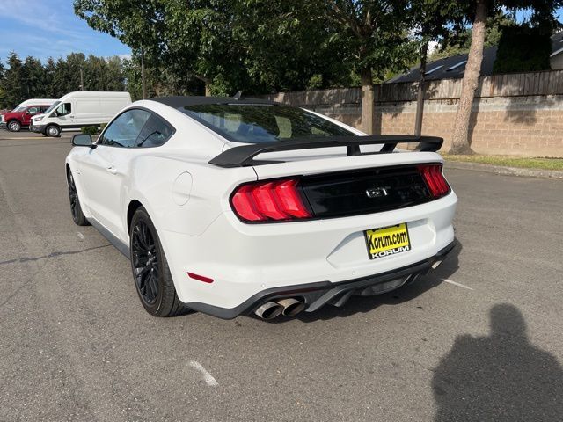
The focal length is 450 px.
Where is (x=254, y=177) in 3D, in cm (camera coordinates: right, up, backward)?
(-14, 17, -233)

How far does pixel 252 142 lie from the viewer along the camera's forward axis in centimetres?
305

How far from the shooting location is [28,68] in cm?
6969

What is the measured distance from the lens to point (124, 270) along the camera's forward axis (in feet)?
13.4

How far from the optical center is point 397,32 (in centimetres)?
1473

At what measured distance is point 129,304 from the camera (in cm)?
338

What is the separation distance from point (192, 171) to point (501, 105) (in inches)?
552

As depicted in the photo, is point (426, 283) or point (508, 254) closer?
point (426, 283)

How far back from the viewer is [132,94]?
54031 millimetres

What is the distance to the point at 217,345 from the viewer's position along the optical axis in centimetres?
278

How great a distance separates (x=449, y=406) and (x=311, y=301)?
2.76ft

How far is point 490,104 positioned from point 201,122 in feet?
44.4

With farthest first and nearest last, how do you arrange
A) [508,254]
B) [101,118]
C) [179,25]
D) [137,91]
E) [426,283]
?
[137,91]
[101,118]
[179,25]
[508,254]
[426,283]

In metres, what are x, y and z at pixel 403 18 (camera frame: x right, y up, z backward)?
(3.82, 6.03, -14.27)

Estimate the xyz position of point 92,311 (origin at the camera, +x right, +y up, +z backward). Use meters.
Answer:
(-1.36, -0.73, -3.28)

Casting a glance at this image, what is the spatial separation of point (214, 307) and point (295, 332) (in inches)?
25.6

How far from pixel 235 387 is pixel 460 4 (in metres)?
13.4

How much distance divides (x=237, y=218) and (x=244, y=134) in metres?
1.03

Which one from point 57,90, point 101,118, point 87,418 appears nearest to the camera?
point 87,418

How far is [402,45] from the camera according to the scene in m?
13.9

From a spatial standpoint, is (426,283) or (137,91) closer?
(426,283)

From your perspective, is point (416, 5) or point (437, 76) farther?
point (437, 76)

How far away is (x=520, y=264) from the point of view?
4180 mm
